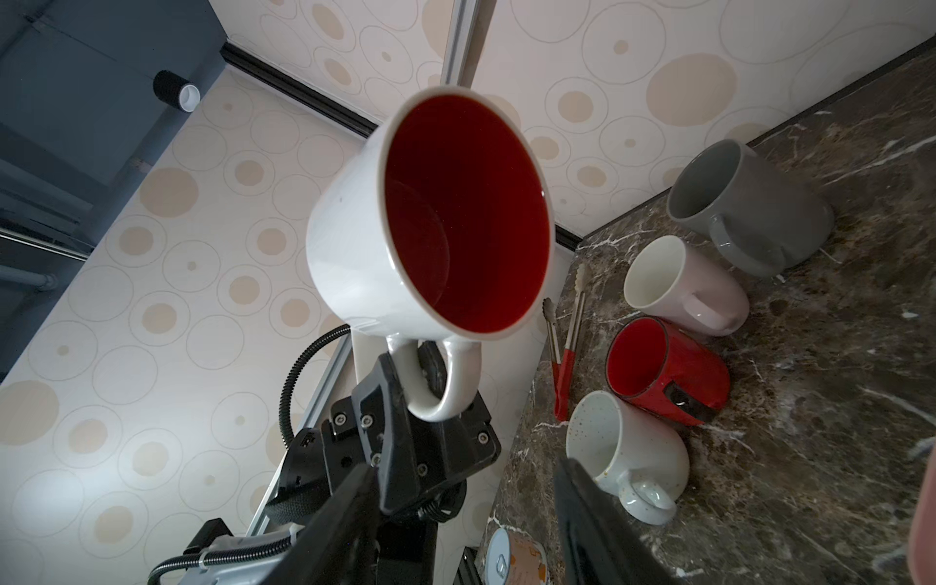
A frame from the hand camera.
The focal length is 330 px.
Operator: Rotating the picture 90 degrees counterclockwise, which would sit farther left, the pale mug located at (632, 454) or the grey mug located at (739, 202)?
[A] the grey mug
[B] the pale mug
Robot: [A]
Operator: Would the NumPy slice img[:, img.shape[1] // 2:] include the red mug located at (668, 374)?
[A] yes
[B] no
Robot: [A]
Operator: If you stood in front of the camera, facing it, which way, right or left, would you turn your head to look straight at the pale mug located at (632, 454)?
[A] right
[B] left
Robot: [B]
